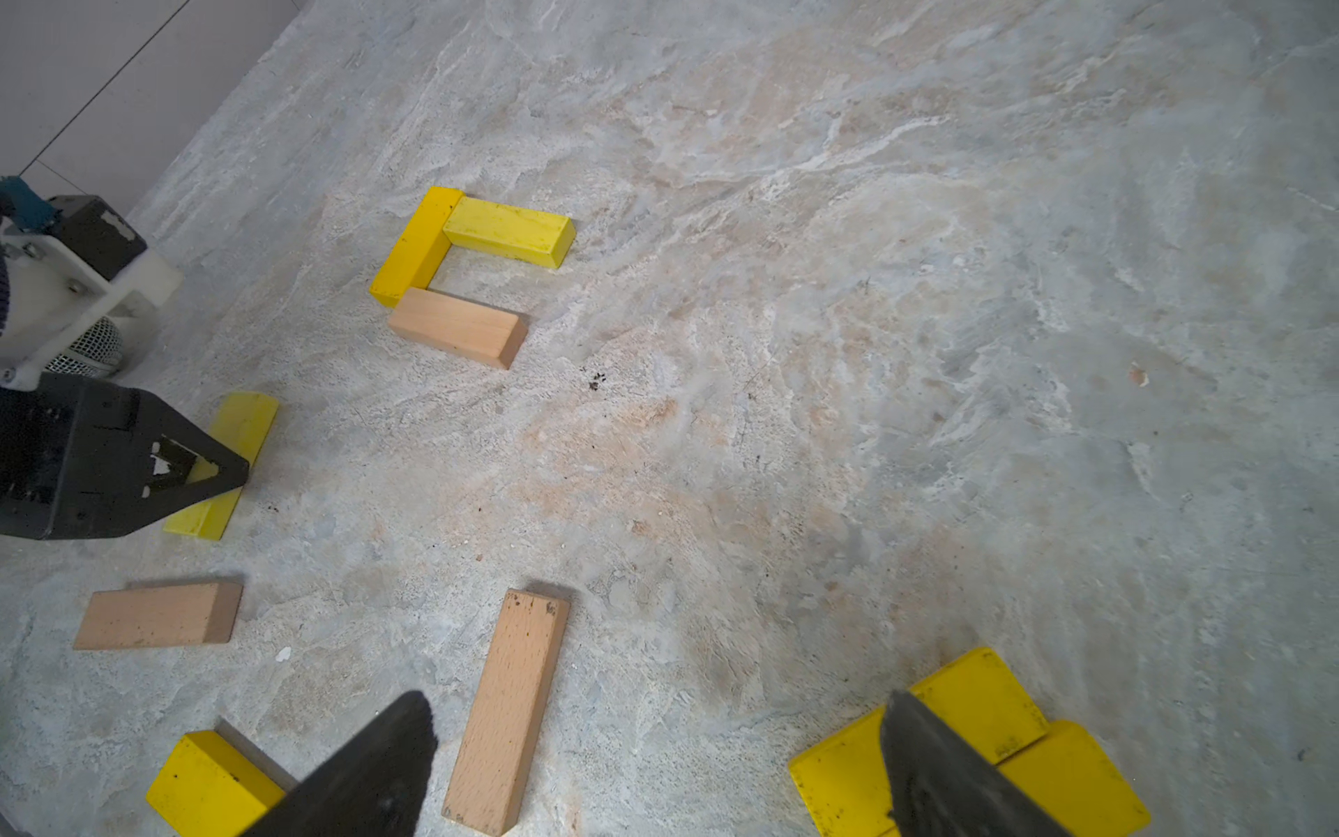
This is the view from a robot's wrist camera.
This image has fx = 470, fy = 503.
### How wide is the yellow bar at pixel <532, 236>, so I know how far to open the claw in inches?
approx. 1.3 in

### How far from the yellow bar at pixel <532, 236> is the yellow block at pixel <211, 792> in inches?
approx. 12.7 in

